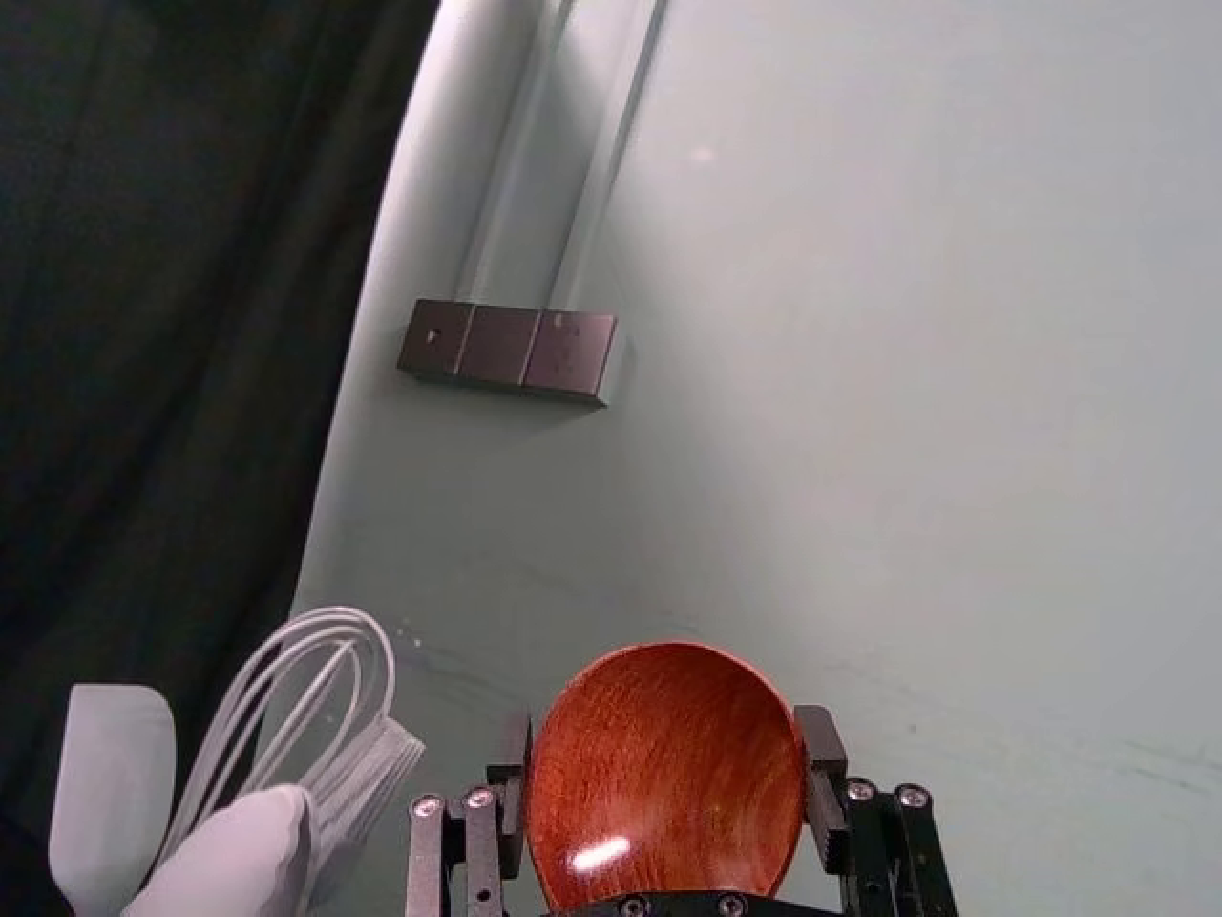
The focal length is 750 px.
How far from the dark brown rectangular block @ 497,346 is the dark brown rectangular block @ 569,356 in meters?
0.092 meters
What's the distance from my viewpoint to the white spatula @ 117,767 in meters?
0.229 meters
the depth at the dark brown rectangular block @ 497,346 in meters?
0.817 meters
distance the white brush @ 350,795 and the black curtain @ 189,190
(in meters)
0.752 meters
